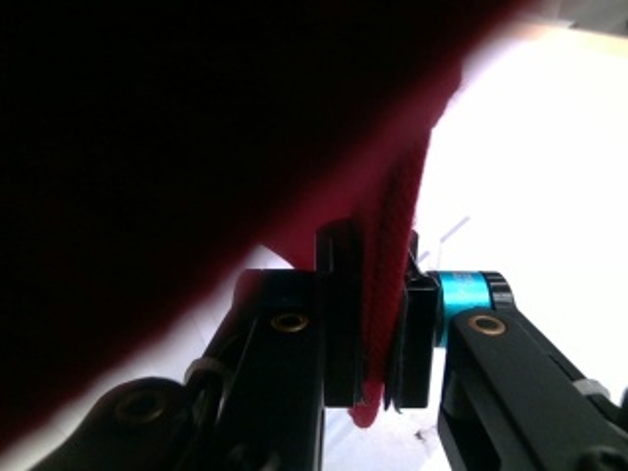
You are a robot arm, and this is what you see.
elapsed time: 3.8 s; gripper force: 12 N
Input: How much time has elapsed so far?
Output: 3.8 s
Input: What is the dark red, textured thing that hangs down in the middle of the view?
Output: It looks like a piece of fabric.
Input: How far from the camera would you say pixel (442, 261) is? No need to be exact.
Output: About 12 in.
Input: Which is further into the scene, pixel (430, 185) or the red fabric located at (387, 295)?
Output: Pixel (430, 185).
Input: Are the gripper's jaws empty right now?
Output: No, they aren't.
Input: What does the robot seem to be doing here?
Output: It seems to be gripping and holding up a piece of cloth.
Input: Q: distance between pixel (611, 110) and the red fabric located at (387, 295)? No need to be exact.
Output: About 18 in.
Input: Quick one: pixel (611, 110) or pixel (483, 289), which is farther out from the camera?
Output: Pixel (611, 110).
